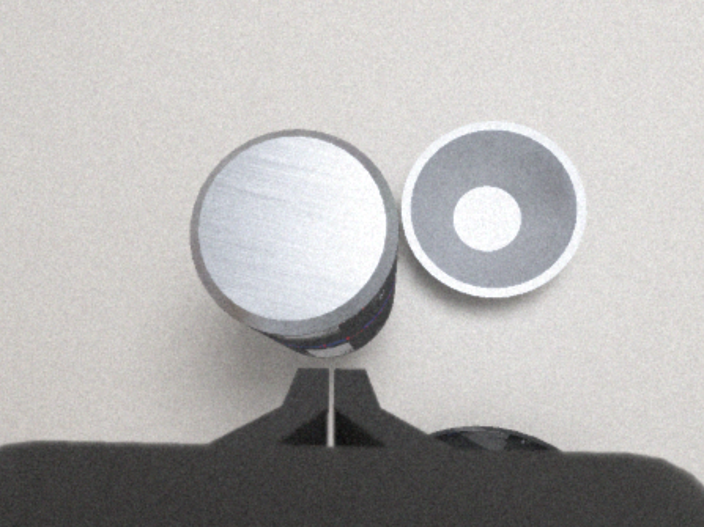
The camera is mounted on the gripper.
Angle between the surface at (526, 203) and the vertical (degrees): 61°
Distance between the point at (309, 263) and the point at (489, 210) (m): 0.148 metres
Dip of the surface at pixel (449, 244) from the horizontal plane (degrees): 32°
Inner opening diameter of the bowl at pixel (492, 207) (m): 0.073 metres
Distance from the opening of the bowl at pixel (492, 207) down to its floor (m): 0.018 metres
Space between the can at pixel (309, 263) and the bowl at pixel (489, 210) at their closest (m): 0.010 metres
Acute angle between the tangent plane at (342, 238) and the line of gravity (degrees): 90°
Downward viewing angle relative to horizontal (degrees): 78°
